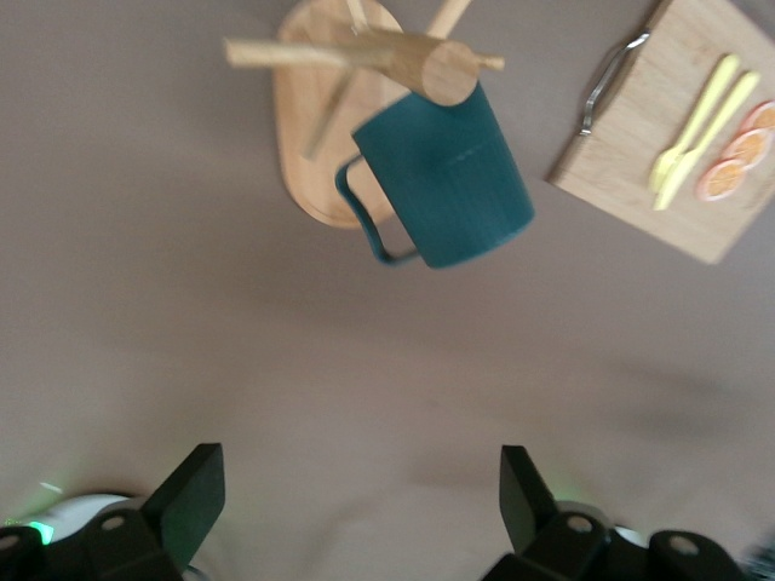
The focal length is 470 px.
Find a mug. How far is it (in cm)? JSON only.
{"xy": [440, 160], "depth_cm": 24.6}
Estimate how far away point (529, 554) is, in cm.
9.3
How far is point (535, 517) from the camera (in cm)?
11.3
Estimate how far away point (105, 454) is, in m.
0.61
